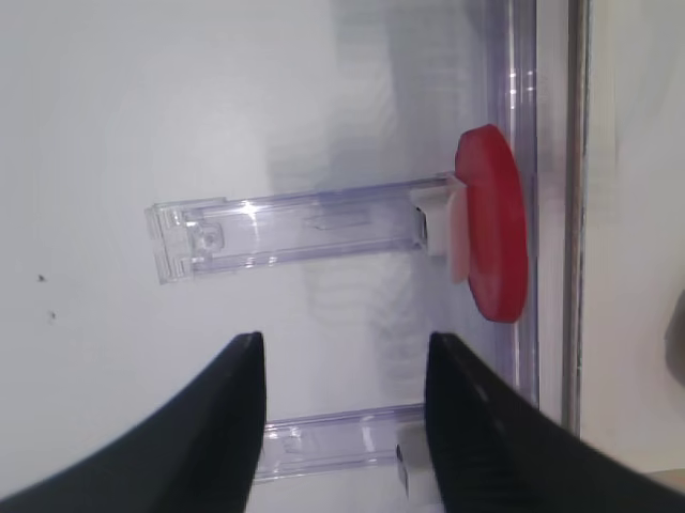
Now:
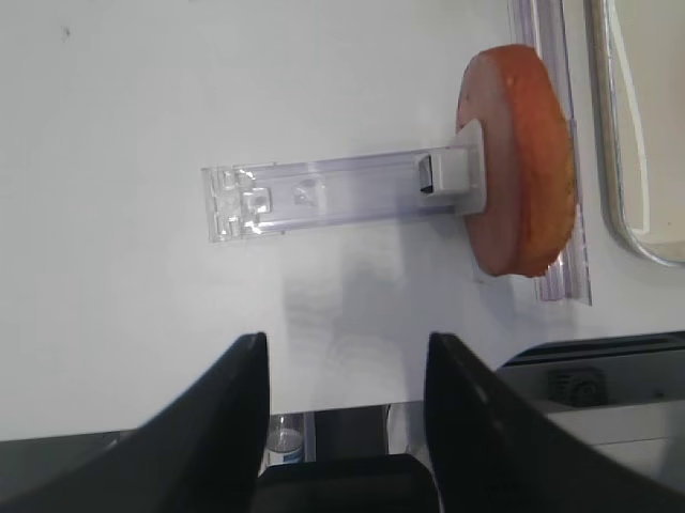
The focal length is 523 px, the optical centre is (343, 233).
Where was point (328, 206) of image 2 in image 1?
[314, 456]
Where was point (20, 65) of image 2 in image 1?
[12, 349]
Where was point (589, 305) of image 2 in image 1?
out of view
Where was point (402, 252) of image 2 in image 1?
[382, 489]
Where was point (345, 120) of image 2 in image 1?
[328, 386]
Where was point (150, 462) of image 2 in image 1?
on the gripper
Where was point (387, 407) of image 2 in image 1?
out of view
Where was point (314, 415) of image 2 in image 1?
out of view
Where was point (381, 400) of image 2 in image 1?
out of view
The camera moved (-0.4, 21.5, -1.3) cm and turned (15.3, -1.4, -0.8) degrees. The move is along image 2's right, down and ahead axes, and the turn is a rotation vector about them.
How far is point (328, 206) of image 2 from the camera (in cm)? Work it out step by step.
In image 1: (314, 456)
Lens distortion: small
With the camera's turn undone = (314, 456) rotated by (-15.3, 1.4, 0.8) degrees = (318, 647)
Parallax in y = 647 - 206 = 441 px
Pixels from centre = 647 - 233 = 414 px
Depth = (focal length * move down - pixels from centre * move ahead) / parallax = (523 * 21.5 - 414 * (-1.3)) / 441 = (11244.5 - (-538.2)) / 441 = 11782.7 / 441 = 26.7 cm
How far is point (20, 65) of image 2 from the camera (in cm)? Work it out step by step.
In image 1: (12, 349)
Lens distortion: small
With the camera's turn undone = (12, 349) rotated by (-15.3, 1.4, 0.8) degrees = (-5, 500)
Parallax in y = 500 - 65 = 435 px
Pixels from centre = 500 - 233 = 267 px
Depth = (focal length * move down - pixels from centre * move ahead) / parallax = (523 * 21.5 - 267 * (-1.3)) / 435 = (11244.5 - (-347.1)) / 435 = 11591.6 / 435 = 26.6 cm
